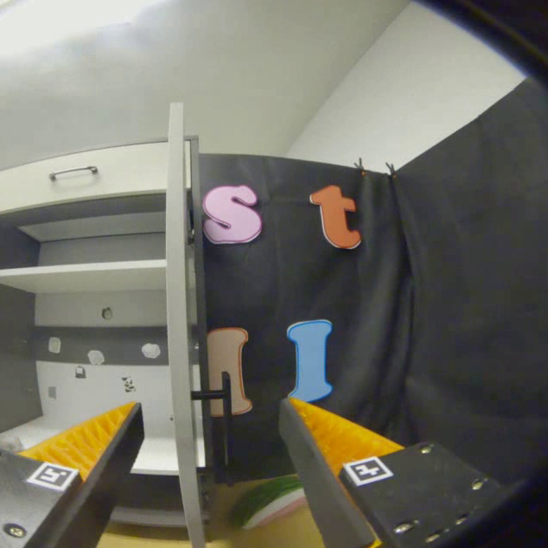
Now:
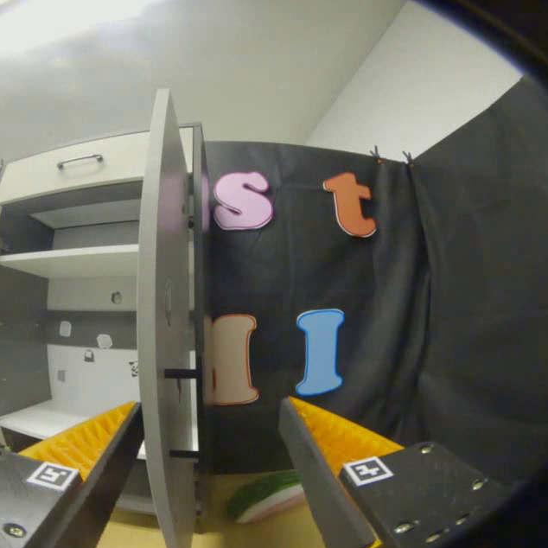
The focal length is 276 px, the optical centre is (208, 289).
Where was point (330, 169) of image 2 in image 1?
[316, 182]
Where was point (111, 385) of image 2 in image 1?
[103, 400]
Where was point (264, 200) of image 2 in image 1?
[253, 213]
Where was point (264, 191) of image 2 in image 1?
[252, 204]
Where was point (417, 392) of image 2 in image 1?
[405, 396]
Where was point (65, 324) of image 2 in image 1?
[54, 340]
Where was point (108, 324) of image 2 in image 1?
[99, 340]
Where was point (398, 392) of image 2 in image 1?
[387, 397]
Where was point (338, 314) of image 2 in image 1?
[326, 324]
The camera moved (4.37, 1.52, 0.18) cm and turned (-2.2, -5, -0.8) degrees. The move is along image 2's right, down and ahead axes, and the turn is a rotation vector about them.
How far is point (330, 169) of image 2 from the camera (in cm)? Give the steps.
Match in image 1: (316, 182)
Lens distortion: too large to triangulate
Depth by eye ≈ 84.6 cm
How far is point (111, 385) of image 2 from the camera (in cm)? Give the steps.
Match in image 1: (103, 400)
Lens distortion: too large to triangulate
Depth by eye ≈ 75.0 cm
